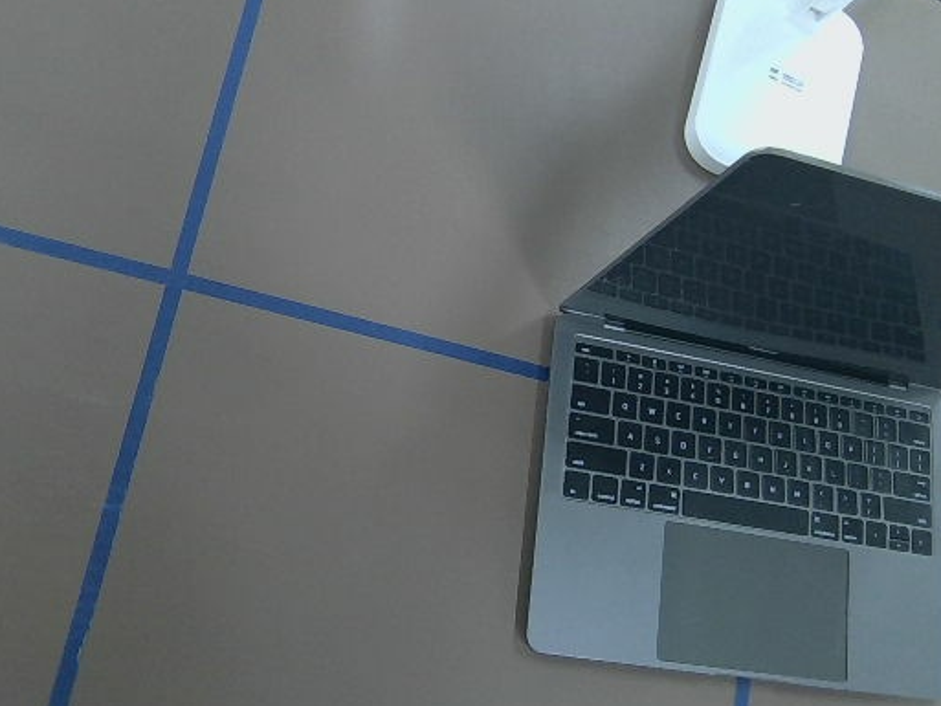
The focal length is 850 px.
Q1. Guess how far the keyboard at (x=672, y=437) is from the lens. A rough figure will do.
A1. Roughly 0.56m.

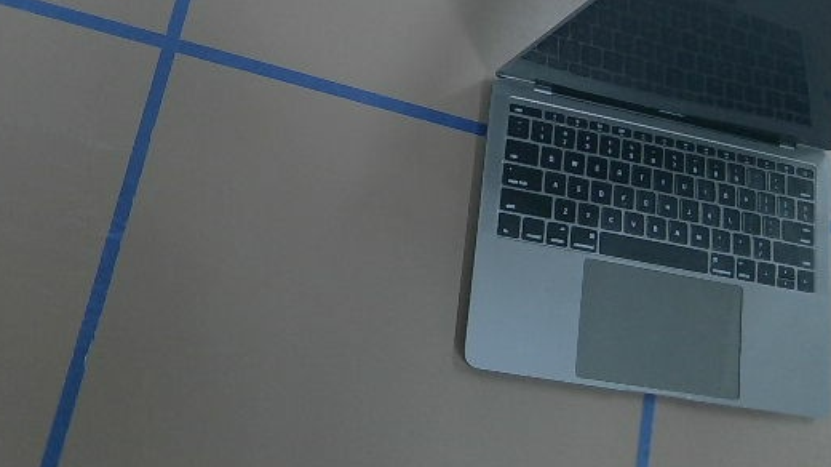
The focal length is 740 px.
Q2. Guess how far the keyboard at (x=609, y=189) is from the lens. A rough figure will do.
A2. Roughly 0.57m.

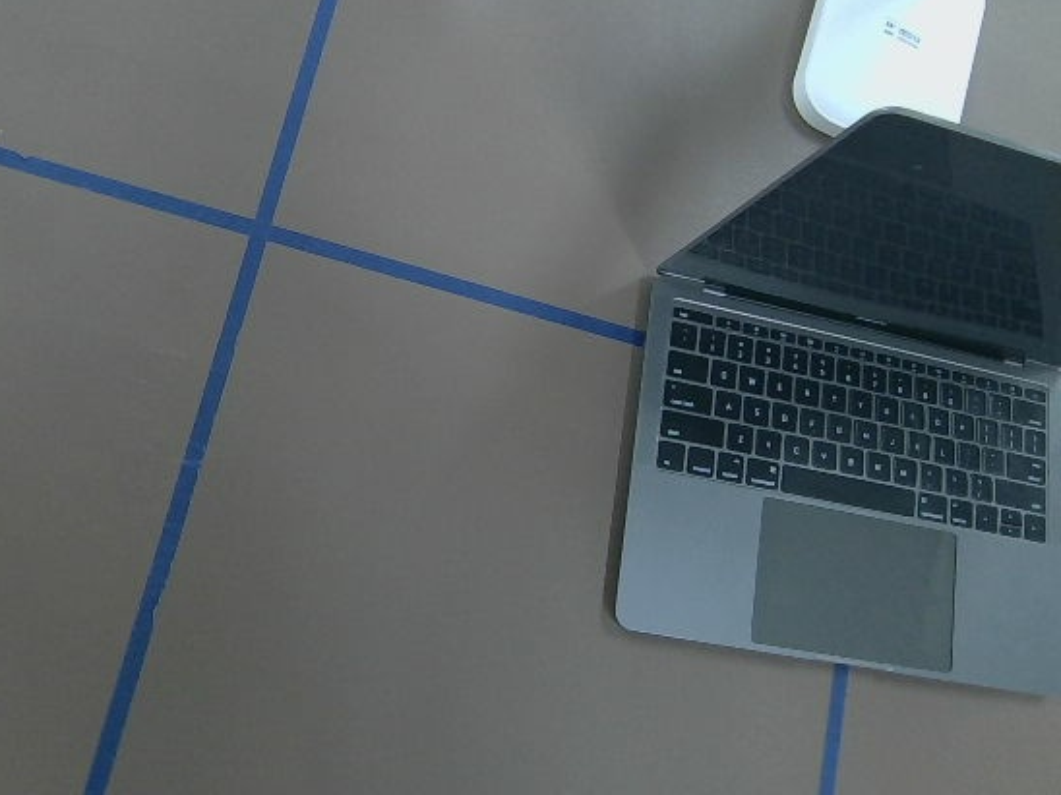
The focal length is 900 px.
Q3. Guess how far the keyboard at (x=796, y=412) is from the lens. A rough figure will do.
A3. Roughly 0.56m.

